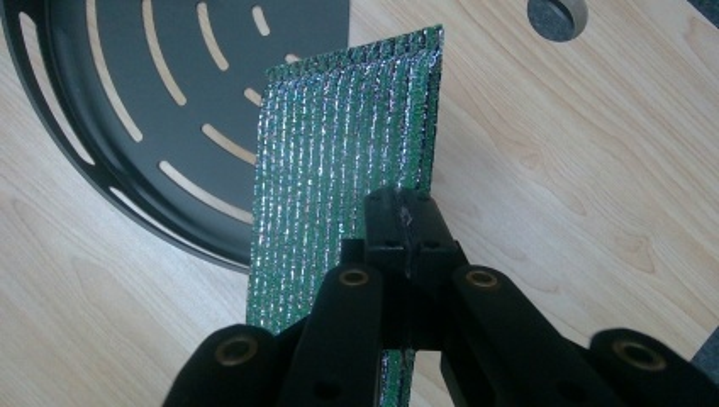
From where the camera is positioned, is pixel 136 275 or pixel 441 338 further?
pixel 136 275

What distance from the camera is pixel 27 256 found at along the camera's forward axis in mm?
254

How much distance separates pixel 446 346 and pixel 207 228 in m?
0.224

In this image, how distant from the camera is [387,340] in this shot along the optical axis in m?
0.081

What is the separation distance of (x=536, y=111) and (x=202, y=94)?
0.253m

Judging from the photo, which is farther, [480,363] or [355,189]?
[355,189]

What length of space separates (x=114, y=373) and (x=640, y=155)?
1.373 feet

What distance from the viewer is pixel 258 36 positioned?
0.275 m

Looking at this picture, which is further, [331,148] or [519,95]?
[519,95]

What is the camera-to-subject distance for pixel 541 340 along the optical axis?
5.6 centimetres

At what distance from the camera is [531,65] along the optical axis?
0.942ft

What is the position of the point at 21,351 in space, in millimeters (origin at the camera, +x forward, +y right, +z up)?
(249, -229, -101)

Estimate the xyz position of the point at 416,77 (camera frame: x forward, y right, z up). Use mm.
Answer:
(121, 19, 41)

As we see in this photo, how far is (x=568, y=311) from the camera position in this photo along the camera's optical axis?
27.2 centimetres

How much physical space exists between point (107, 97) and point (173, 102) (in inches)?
1.86

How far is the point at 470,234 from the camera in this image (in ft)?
0.894

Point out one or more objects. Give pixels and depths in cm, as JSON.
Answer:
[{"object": "grey grommet", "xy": [557, 17], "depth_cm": 29.6}, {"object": "tray", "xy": [153, 102], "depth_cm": 26.7}]

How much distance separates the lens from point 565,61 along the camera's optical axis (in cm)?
28.9
